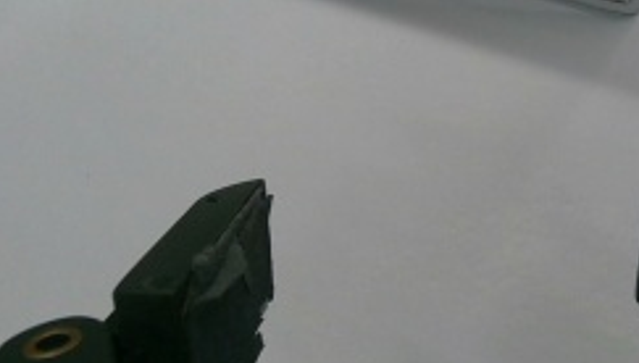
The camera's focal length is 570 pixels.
Which one is closer to the lens, point <245, 309> or point <508, 338>, in this image? Reply in plain English. Point <245, 309> and point <508, 338> differ in depth, and the closer of them is point <245, 309>.
Estimate how far from the lens point <521, 51> is. Reply in plain English. The picture puts point <521, 51> at a depth of 8.8 inches.
Point <269, 143> is how far from the camera? Reply in plain English. The camera depth at point <269, 143> is 8.8 inches.
How far is point <245, 309> away from point <269, 143>? Reply in plain English. Between point <245, 309> and point <269, 143>, the distance is 5.5 inches.
How far off is point <482, 256> from whoever took this picture? Reply in plain English. In camera coordinates, point <482, 256> has a depth of 6.9 inches.
Judging by depth only, is point <132, 311> nearer to the viewer than point <98, 224>? Return a boolean. true
Compute the norm of the vector from point <98, 224> to point <132, 311>. Reply in plain English. The direct distance between point <98, 224> and point <132, 311> works out to 6.2 inches.
